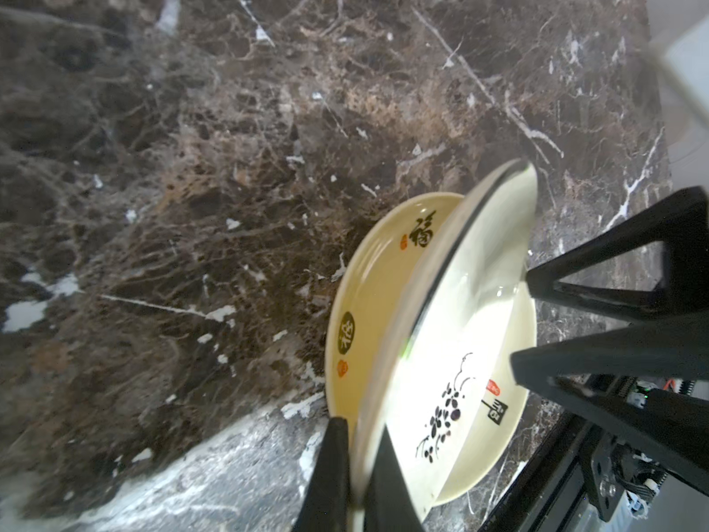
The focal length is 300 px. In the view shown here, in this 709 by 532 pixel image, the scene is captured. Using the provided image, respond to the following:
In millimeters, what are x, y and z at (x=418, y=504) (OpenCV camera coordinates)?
(30, 105, 141)

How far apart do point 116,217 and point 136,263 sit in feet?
0.052

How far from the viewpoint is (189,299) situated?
11.5 cm

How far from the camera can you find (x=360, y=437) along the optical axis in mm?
71

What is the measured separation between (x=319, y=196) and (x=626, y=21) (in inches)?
16.80

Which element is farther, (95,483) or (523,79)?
(523,79)

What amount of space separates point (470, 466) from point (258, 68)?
0.217 metres

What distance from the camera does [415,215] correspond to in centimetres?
15.0

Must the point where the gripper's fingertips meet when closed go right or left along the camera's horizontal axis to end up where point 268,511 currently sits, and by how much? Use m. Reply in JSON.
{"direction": "left", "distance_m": 0.036}

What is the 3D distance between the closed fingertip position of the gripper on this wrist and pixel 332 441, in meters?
0.015

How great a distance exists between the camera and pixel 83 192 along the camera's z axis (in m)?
0.100

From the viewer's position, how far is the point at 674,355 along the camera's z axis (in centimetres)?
8.9

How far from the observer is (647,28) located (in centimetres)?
35.6

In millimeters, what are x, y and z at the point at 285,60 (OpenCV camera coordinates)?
(-31, -87, 135)

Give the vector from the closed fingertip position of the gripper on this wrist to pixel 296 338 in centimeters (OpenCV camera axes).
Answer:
(-2.6, -2.0, 4.1)

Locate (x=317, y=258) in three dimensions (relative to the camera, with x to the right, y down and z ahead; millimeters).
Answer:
(-18, -3, 141)

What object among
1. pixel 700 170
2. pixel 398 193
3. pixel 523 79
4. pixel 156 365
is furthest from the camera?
pixel 700 170

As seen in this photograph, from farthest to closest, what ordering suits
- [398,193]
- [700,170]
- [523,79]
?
1. [700,170]
2. [523,79]
3. [398,193]

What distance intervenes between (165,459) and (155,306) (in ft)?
0.174

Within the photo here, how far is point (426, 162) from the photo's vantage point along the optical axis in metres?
0.176

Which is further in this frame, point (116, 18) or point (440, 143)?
point (440, 143)

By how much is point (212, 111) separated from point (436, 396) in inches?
6.56

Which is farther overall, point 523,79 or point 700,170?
point 700,170

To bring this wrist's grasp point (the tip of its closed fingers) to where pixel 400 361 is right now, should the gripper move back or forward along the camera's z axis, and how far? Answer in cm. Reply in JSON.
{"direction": "back", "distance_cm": 2.8}

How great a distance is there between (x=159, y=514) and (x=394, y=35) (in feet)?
0.760

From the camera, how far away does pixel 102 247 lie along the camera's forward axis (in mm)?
102

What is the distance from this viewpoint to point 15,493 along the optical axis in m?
0.091
